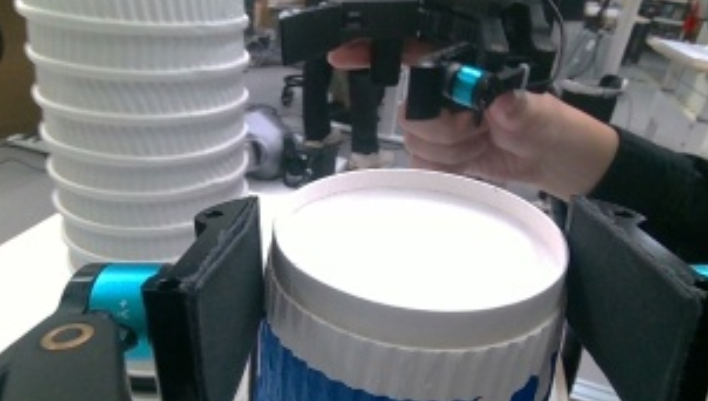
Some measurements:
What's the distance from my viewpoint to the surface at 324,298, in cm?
Around 7.4 centimetres.
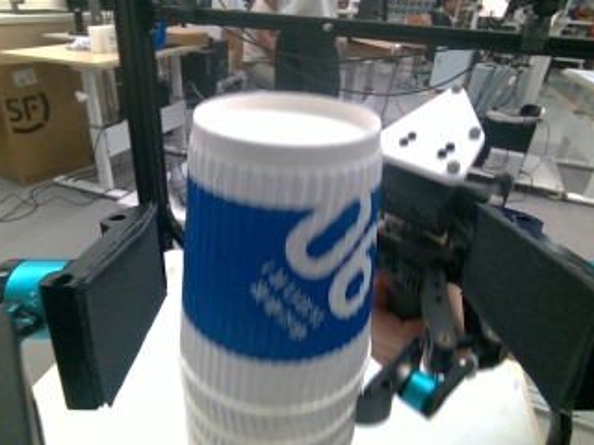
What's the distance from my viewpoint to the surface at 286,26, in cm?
Around 100.3 centimetres.
